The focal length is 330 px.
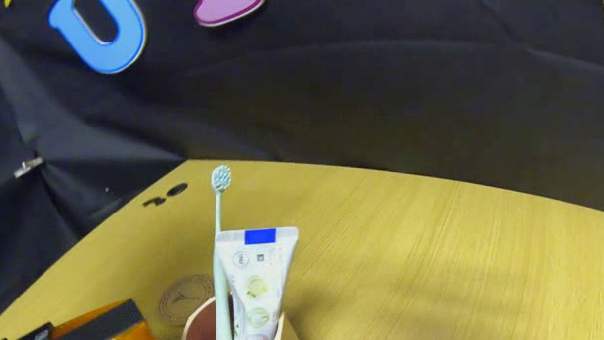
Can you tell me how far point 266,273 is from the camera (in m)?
0.170

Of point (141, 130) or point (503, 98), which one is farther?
point (141, 130)

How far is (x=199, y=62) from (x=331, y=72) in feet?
0.783

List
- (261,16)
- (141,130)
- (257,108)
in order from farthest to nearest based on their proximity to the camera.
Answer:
(141,130), (257,108), (261,16)

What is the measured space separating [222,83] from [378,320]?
0.485 meters

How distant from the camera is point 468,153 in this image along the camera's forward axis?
41.7 cm

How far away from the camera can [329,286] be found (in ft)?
1.043

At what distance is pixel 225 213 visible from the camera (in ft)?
1.715

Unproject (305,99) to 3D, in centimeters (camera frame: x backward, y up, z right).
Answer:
(-49.4, 12.8, 0.8)

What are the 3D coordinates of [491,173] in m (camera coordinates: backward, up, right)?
(-0.415, 0.013, 0.280)

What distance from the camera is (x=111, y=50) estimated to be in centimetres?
55.1

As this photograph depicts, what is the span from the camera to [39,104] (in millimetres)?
717

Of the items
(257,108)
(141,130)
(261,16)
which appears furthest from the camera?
(141,130)

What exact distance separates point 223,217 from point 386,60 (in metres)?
0.369

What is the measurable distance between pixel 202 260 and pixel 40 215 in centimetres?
86.4

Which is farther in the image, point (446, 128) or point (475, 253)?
point (446, 128)

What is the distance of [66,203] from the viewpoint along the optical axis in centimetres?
86.7

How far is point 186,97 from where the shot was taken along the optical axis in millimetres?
605

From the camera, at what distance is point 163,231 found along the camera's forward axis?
20.61 inches

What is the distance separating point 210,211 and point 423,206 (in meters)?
0.354

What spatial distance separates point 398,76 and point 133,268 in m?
0.510

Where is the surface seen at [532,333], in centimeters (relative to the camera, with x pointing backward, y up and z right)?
(-19.0, -14.1, 21.0)

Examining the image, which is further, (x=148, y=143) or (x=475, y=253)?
(x=148, y=143)
